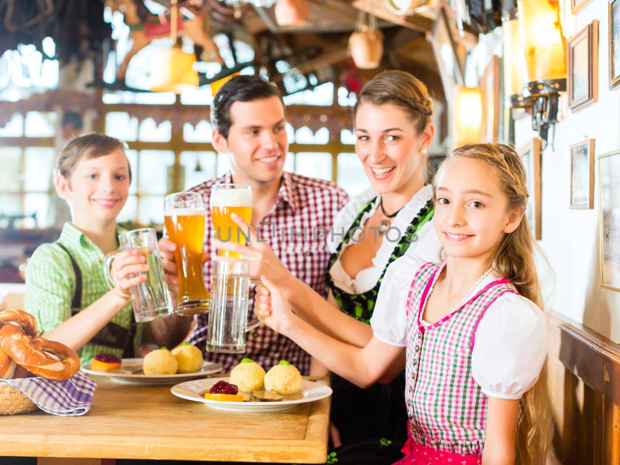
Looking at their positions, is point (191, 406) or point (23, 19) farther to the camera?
point (23, 19)

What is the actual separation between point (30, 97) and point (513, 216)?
8.93 meters

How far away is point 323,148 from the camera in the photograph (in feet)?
32.4

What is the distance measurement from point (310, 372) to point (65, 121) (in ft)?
26.8

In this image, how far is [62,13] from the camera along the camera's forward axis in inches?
220

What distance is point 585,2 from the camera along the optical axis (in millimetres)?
1773

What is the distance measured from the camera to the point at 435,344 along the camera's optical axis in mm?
1479

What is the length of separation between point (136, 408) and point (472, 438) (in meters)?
0.74

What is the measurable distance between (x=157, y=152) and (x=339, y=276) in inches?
328

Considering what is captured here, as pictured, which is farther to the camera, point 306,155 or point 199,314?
point 306,155

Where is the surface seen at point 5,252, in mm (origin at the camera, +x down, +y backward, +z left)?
(262, -8899, 4072)

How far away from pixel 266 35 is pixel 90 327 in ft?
24.2

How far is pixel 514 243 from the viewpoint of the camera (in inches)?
60.0

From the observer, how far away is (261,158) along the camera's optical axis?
2174mm

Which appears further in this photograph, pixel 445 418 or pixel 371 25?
pixel 371 25

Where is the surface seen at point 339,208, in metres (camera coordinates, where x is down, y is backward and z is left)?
(-0.09, -2.38, -0.11)

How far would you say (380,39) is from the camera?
5.79 metres

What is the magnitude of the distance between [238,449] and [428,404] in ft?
1.60

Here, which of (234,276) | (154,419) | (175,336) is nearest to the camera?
(154,419)

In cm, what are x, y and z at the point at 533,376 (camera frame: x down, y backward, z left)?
(29, -132, -45)

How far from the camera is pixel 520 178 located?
1.49 m

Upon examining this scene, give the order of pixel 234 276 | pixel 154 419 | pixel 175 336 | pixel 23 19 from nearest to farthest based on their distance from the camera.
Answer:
pixel 154 419
pixel 234 276
pixel 175 336
pixel 23 19

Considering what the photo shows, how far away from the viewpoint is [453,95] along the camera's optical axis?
478cm
